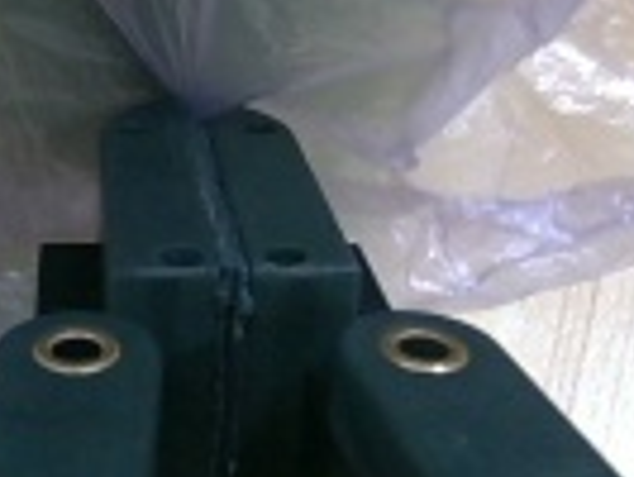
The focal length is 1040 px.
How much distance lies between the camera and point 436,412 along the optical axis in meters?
0.073

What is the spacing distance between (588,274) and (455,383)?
0.129 meters

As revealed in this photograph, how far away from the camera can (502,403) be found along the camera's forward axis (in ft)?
0.244

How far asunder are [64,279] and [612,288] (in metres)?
0.131

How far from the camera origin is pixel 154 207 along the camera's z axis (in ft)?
0.296

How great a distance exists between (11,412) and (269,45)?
0.066 meters

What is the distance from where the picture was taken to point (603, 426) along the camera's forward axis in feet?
0.601

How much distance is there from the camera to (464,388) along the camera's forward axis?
76 millimetres

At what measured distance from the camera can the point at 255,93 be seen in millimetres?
125

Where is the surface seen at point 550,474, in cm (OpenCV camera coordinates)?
(1.4, 1.4, 6.7)

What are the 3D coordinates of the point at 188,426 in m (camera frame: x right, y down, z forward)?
(-0.011, 0.016, 0.086)

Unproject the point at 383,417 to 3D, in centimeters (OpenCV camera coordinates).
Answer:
(0.4, 1.2, 7.2)

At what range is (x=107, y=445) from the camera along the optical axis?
64 mm

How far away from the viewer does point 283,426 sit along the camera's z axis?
8.8 cm

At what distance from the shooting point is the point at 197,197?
0.304 feet
